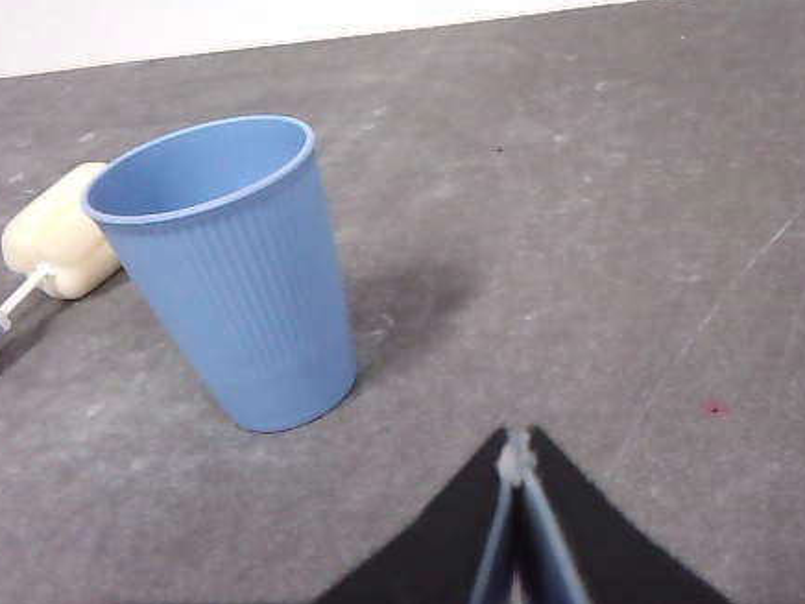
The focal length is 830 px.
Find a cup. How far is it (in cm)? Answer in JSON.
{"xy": [237, 281], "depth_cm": 29.2}
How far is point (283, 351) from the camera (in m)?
0.315
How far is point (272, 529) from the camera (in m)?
0.293
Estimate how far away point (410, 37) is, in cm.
75.0
